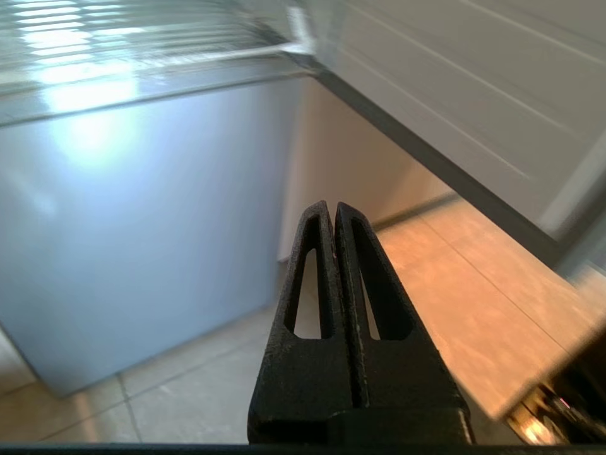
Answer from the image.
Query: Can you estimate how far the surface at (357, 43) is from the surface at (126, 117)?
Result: About 36.0 cm
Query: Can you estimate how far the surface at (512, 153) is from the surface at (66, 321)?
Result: About 85.1 cm
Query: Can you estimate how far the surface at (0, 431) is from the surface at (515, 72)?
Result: About 122.3 cm
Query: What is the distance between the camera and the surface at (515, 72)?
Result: About 35.4 cm
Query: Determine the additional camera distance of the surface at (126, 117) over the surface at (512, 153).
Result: About 23.2 cm
